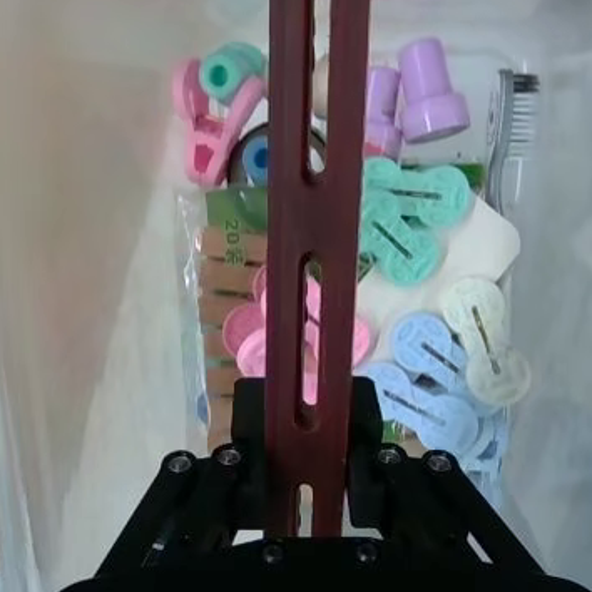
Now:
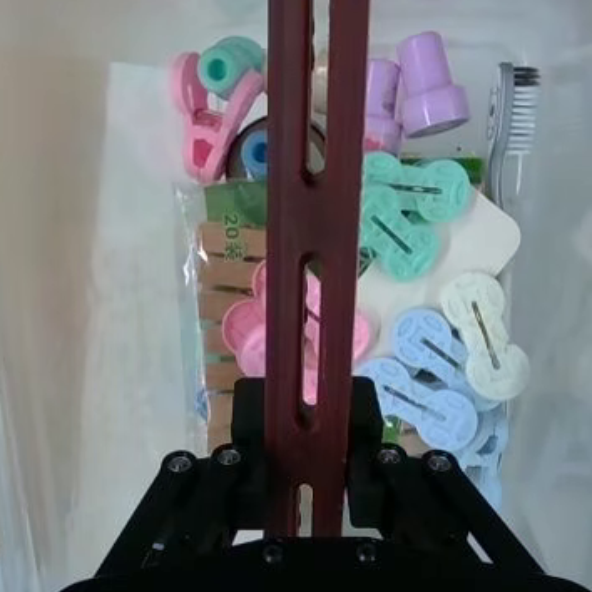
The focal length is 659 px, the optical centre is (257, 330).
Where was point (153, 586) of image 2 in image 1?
on the gripper
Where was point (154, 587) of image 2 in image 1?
on the gripper
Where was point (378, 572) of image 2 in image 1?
on the gripper
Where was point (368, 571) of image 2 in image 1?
on the gripper
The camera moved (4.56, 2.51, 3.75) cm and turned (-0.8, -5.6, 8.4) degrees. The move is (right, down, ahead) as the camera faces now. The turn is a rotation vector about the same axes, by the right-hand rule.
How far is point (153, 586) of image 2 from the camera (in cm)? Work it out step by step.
Same point in image 1: it moves with the camera, so can't triangulate
Depth by eye ≈ 11.6 cm
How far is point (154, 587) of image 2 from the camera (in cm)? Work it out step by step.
Same point in image 1: it moves with the camera, so can't triangulate
Depth by eye ≈ 11.5 cm
